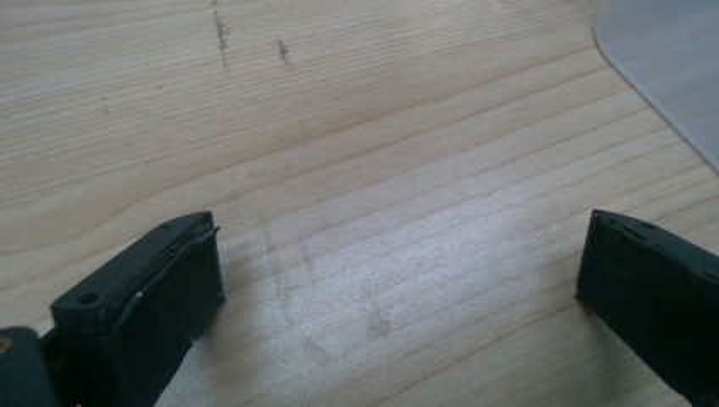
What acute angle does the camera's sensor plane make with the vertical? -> Roughly 64°.
